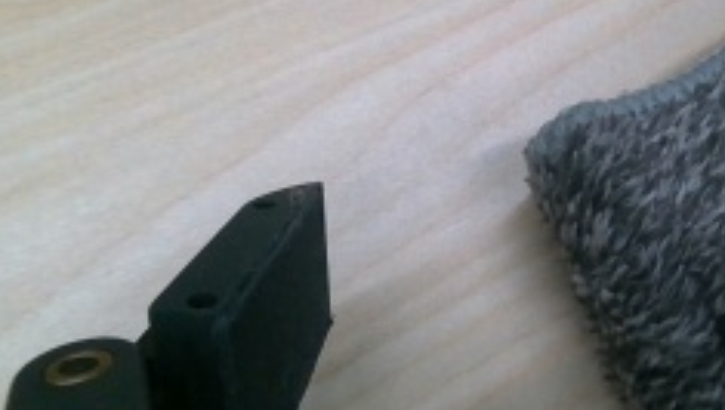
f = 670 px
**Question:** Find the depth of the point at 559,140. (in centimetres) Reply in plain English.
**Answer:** 10.8 centimetres.

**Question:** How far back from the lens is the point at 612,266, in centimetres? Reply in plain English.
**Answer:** Estimated at 10.4 centimetres.

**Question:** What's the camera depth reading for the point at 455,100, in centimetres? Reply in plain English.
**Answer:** 13.6 centimetres, roughly.

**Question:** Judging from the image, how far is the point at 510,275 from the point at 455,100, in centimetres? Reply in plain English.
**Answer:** Just about 3.8 centimetres.

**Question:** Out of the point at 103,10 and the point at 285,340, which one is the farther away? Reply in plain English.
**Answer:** Probably the point at 103,10.

